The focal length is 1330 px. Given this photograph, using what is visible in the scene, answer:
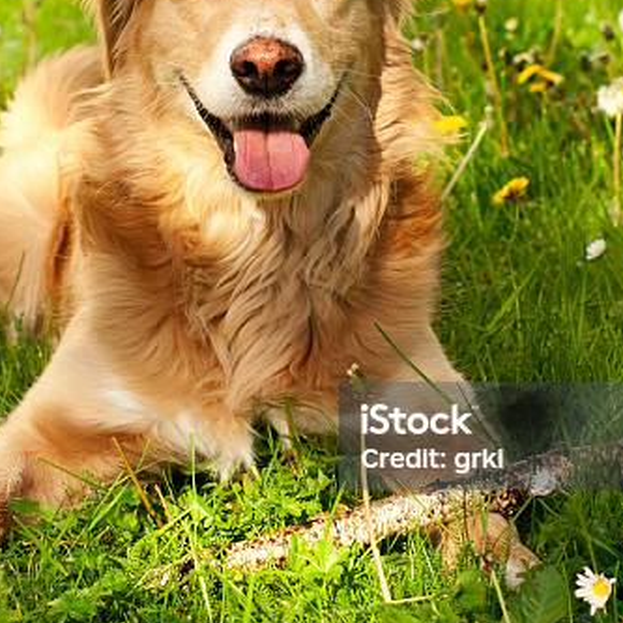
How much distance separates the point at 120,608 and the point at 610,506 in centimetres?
82

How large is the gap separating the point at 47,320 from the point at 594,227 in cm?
136

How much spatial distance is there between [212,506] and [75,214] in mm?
860

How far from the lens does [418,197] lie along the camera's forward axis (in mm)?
2884

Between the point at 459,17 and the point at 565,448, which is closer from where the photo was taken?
the point at 565,448

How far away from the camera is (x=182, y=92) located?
275 centimetres

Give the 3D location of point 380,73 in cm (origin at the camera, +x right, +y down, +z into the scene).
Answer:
(15, -52, 292)

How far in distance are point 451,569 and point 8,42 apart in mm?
3099

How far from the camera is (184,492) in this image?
8.23 feet

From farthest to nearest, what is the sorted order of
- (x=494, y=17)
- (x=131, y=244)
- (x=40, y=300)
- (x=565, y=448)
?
(x=494, y=17)
(x=40, y=300)
(x=131, y=244)
(x=565, y=448)

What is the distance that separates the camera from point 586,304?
301cm

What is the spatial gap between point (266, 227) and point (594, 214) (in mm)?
1007

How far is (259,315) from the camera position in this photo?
2.65 metres

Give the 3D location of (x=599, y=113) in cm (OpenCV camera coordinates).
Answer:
(81, -56, 380)

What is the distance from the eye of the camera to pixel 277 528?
2.34m

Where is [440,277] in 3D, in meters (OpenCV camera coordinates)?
(0.29, -0.08, 2.99)

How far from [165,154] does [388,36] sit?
0.59 m

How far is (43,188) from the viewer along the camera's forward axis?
11.3ft

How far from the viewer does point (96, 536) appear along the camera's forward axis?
2.30 metres

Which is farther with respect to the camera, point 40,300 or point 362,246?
point 40,300

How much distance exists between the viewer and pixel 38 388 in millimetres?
2631

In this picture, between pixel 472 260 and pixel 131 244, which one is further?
pixel 472 260

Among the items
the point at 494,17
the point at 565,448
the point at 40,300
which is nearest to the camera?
the point at 565,448
